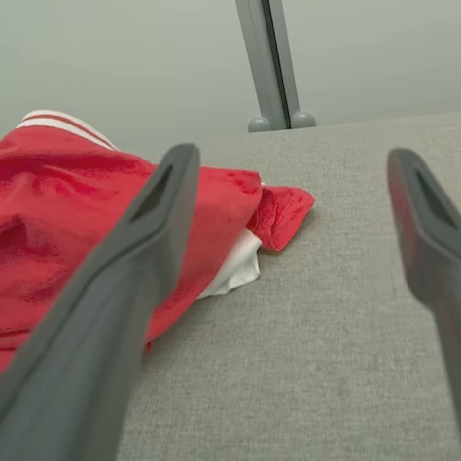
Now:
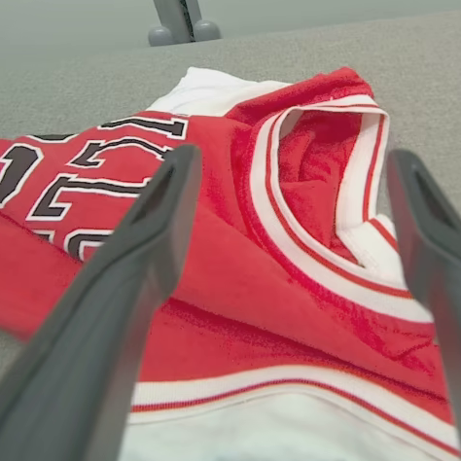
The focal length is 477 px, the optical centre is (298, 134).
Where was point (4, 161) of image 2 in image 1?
hidden
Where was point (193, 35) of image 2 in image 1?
[289, 124]
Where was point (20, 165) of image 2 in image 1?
hidden
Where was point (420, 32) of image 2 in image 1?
out of view
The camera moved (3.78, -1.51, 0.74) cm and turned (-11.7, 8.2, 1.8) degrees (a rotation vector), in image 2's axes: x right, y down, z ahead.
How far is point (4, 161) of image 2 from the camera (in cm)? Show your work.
Match in image 1: hidden, so can't triangulate
Depth by eye ≈ 25.4 cm
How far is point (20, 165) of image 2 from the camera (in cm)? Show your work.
Match in image 1: hidden, so can't triangulate
Depth by eye ≈ 25.1 cm
